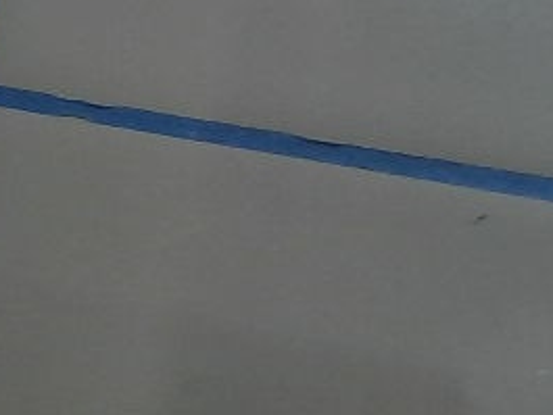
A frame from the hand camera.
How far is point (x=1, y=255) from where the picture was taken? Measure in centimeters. 43.7
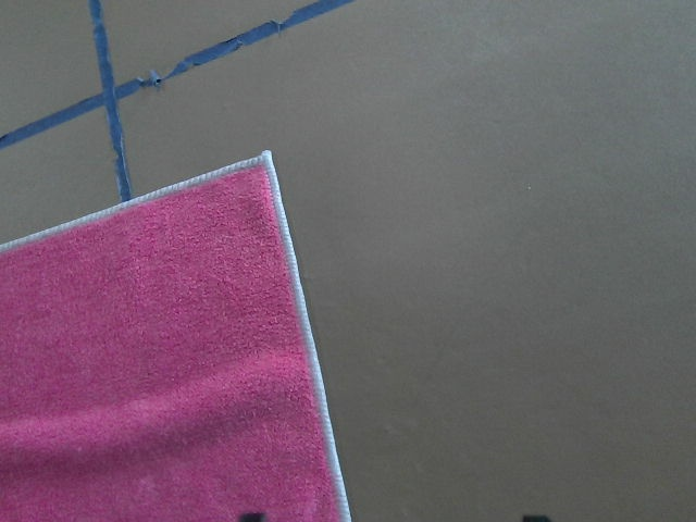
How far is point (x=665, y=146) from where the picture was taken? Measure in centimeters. 25.5
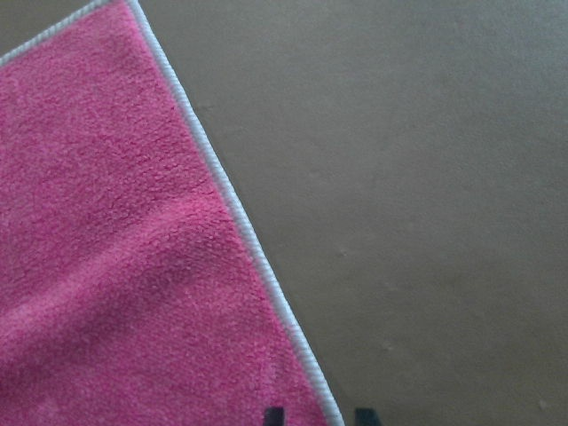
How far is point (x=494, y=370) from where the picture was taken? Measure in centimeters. 15.2
